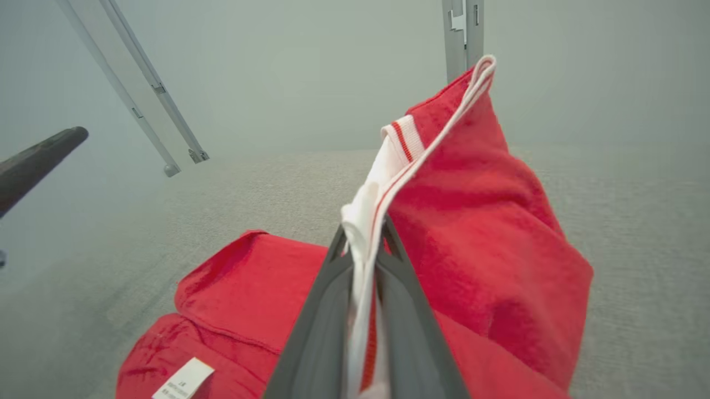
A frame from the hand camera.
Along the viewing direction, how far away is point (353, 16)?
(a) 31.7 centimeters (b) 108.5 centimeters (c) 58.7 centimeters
c
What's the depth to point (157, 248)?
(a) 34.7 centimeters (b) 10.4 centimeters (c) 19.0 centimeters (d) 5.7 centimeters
a
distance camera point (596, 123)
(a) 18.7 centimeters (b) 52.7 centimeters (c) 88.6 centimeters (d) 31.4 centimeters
b
